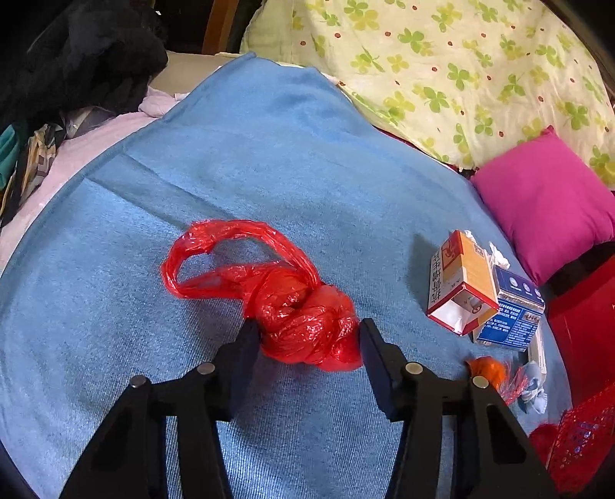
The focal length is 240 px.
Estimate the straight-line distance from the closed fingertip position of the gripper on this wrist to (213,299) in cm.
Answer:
5.9

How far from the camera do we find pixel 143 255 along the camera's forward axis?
0.450ft

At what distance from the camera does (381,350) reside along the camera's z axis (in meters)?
0.089

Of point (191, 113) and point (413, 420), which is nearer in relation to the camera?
point (413, 420)

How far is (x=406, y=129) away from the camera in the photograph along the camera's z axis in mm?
554

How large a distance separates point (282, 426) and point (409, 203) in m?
0.283

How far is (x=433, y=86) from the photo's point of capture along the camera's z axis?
523mm

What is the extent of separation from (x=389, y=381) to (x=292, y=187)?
20.1 cm

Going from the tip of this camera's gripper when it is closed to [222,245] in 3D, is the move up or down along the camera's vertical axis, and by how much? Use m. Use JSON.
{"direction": "up", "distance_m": 0.048}

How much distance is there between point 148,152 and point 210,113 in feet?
0.455

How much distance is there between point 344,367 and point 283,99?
41.6 centimetres

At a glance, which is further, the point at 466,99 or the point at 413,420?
the point at 466,99

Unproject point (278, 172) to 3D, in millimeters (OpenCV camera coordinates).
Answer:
(-31, -97, 238)

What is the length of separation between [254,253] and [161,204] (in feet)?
0.306

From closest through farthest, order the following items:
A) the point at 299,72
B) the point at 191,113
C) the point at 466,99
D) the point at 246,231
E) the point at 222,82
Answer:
the point at 246,231
the point at 191,113
the point at 222,82
the point at 299,72
the point at 466,99

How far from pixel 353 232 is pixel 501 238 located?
36.3cm

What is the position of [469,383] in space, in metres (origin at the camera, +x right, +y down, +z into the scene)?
(0.060, 0.044, 0.063)

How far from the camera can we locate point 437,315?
17.4 centimetres

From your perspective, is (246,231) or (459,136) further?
(459,136)

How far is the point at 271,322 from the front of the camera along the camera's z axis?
111 mm

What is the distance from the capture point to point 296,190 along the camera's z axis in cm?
22.8

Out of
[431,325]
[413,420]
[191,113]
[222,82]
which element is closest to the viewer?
[413,420]

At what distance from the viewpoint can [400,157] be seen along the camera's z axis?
391 millimetres

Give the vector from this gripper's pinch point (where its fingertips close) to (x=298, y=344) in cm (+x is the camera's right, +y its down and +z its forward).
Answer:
(-0.4, 0.3, -2.4)

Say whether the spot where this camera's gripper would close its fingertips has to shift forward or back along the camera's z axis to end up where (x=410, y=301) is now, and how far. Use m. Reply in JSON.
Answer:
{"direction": "forward", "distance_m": 0.054}

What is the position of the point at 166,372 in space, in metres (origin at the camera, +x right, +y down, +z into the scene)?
(-0.077, 0.059, 0.103)

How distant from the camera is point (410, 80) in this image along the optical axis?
0.528 m
